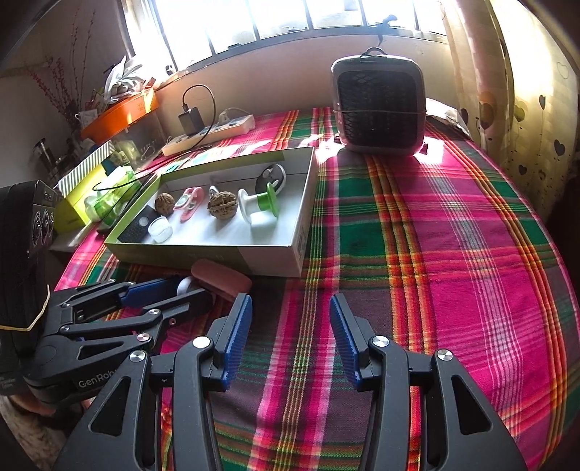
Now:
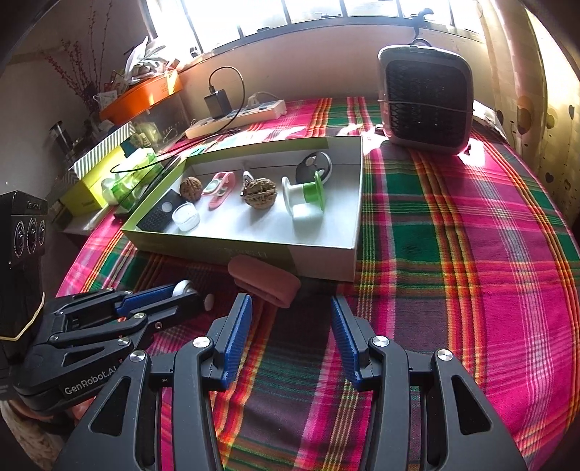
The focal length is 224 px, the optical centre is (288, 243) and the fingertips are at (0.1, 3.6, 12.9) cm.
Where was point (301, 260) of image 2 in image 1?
[253, 260]
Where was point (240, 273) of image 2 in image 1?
[202, 275]
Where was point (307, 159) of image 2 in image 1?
[264, 171]
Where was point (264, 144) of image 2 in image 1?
[230, 159]
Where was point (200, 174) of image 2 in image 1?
[173, 190]
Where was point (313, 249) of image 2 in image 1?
[258, 249]
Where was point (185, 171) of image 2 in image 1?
[160, 188]
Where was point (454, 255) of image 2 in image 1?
[400, 248]
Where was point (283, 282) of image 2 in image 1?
[237, 280]
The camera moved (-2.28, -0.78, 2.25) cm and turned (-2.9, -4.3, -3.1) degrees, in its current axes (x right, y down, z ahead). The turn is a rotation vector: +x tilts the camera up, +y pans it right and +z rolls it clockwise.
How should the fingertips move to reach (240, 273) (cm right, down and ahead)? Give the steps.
In image 1: (202, 275)
Lens distortion: too large to triangulate
Depth by eye ≈ 14.0 cm
Right of the camera ≈ -3.1 cm
Down from the camera ≈ 2.0 cm
From the fingertips = (right, down, depth) - fingertips = (-3.1, 2.0, 14.0) - (0.1, 3.6, 12.9) = (-3.2, -1.6, 1.1) cm
Between the fingers? maybe
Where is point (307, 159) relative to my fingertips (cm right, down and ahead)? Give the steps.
In image 1: (264, 171)
Lens distortion: too large to triangulate
Depth by eye ≈ 21.9 cm
Right of the camera ≈ 2.0 cm
Down from the camera ≈ -8.7 cm
From the fingertips = (right, down, depth) - fingertips = (2.0, -8.7, 21.9) - (0.1, 3.6, 12.9) = (1.9, -12.3, 9.0) cm
Between the fingers? no
